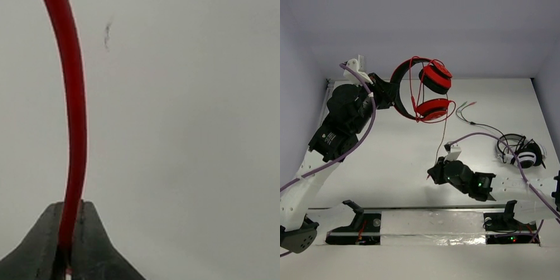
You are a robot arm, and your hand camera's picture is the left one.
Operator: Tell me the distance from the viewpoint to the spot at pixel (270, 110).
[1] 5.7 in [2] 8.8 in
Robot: 2
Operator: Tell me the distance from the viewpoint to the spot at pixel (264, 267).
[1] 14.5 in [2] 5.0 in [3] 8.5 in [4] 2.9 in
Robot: 3
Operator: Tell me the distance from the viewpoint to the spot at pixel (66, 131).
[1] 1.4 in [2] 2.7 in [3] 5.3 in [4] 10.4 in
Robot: 4
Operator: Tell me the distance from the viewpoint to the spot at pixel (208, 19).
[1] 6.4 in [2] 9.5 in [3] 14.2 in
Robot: 2
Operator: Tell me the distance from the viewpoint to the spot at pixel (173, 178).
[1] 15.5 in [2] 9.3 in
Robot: 2
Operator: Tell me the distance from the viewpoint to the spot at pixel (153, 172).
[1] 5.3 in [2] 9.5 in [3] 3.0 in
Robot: 2
